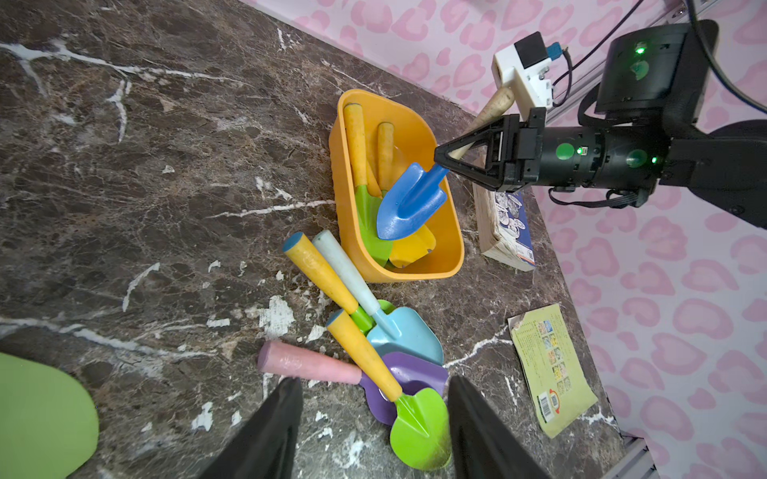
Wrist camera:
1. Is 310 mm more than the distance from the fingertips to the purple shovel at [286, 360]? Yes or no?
Yes
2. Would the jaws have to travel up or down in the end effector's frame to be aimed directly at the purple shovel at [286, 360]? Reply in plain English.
For pointing at the purple shovel at [286, 360], the required vertical shift in the gripper frame is down.
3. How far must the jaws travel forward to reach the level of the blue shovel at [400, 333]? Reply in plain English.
The gripper's remaining advance to be level with the blue shovel at [400, 333] is 17.0 cm.
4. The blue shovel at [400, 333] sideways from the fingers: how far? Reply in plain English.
The lateral move that lines the hand up with the blue shovel at [400, 333] is 3.0 cm right.
